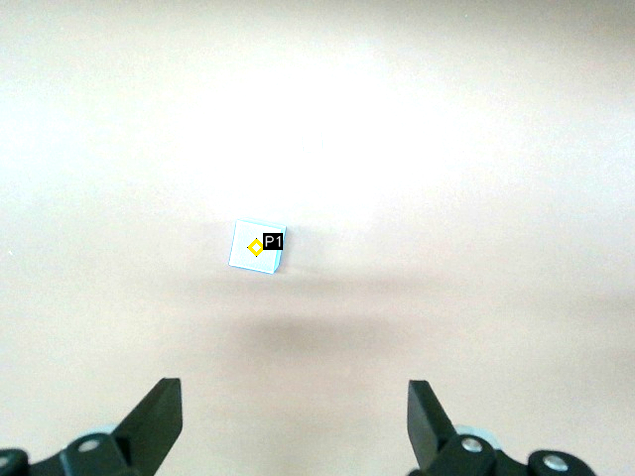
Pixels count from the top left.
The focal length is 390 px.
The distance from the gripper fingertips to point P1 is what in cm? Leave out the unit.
35.9
